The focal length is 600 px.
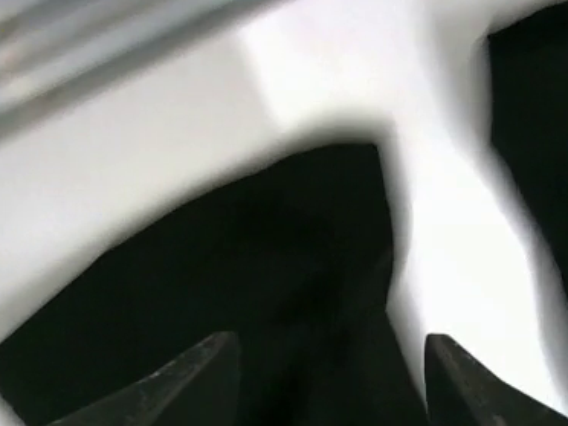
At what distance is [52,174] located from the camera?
0.881 ft

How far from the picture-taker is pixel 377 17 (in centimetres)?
25.2

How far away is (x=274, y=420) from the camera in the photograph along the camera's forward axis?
278 mm

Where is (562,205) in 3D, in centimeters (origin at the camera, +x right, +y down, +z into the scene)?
(12.5, -0.4, 25.7)

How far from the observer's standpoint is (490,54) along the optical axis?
9.86 inches

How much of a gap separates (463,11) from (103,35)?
0.147 meters

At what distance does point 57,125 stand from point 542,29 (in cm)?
20.6

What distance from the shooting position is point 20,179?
269mm

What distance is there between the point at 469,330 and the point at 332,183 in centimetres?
9.5

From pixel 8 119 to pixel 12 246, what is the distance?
2.09 inches

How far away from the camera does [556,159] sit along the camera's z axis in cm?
25.4

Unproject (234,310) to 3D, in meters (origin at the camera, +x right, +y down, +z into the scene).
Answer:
(-0.022, 0.044, 0.272)

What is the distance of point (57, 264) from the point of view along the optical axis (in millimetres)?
274

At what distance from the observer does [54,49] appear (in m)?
0.261

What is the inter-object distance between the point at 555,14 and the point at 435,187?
0.086 metres

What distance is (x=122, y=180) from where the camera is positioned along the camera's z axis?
267 millimetres

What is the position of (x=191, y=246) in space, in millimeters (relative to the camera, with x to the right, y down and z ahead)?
(-40, 15, 270)
